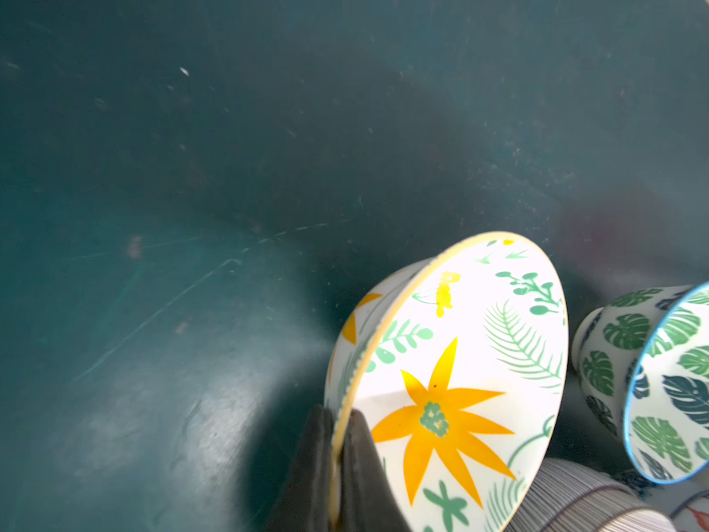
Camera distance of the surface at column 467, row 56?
About 160 millimetres from the camera.
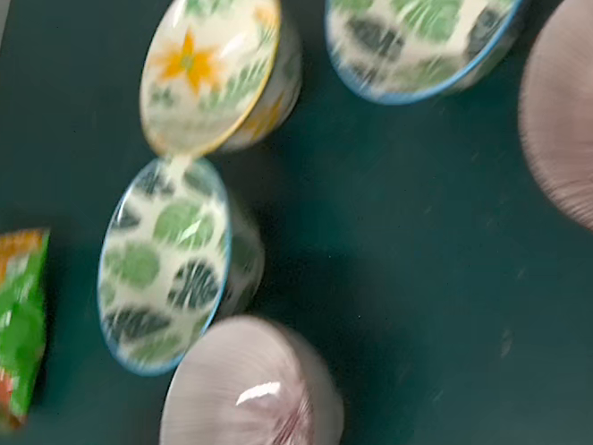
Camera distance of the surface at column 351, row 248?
About 379 millimetres from the camera.
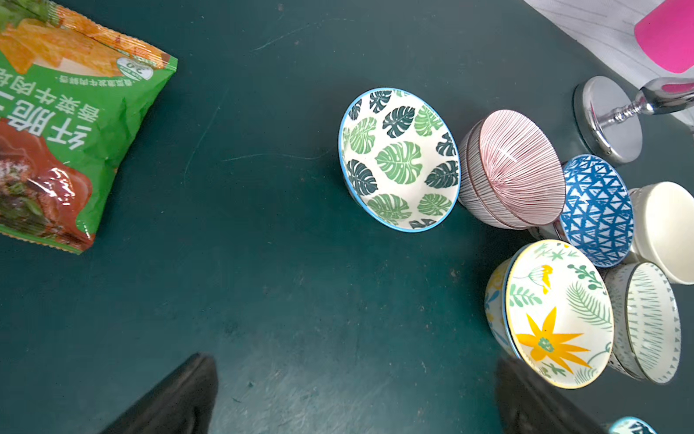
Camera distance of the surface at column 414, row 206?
About 276 millimetres from the camera.
